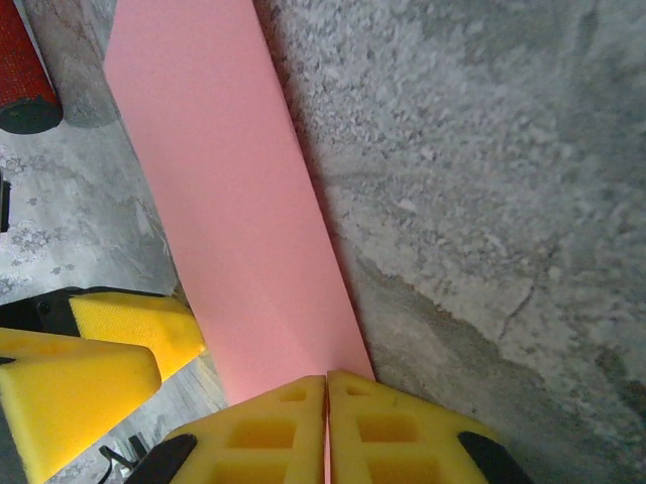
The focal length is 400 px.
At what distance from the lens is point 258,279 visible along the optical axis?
109mm

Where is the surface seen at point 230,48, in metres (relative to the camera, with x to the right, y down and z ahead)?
(-0.021, -0.043, 0.087)

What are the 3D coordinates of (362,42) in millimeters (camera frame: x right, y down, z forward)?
(6, -32, 62)

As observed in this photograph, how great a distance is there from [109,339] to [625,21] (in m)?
0.189

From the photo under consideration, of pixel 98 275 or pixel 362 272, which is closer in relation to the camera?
pixel 362 272

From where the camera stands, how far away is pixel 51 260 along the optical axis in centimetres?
63.0

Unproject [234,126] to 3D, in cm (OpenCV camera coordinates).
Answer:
(-2.2, -2.8, 9.6)

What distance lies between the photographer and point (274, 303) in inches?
4.19

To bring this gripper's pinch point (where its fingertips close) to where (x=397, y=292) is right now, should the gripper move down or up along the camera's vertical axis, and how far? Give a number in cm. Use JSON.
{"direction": "up", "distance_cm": 2.6}

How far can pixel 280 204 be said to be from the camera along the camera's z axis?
0.298 ft

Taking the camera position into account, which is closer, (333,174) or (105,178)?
(333,174)

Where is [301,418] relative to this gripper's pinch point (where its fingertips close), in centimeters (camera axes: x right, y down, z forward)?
(-0.5, -0.4, -2.4)

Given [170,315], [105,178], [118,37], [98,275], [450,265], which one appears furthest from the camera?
[98,275]

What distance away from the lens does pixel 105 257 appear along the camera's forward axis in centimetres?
30.4

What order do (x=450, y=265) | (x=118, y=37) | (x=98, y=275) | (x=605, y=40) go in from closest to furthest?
(x=605, y=40), (x=450, y=265), (x=118, y=37), (x=98, y=275)

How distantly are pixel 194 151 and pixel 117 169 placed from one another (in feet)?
0.351

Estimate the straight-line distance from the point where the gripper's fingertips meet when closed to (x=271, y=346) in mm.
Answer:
28

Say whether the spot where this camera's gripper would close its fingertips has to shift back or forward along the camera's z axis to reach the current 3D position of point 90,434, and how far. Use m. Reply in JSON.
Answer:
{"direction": "forward", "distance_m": 0.018}

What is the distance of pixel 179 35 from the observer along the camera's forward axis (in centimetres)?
10.3

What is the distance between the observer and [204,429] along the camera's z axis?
0.218ft

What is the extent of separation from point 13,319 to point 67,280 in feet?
1.848

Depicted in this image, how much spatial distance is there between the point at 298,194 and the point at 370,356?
0.038 metres

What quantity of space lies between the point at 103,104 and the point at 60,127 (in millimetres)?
146

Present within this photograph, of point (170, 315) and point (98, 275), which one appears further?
point (98, 275)

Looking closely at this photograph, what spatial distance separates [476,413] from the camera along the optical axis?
6.6cm

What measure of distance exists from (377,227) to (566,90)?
0.118ft

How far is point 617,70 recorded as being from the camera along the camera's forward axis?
0.039m
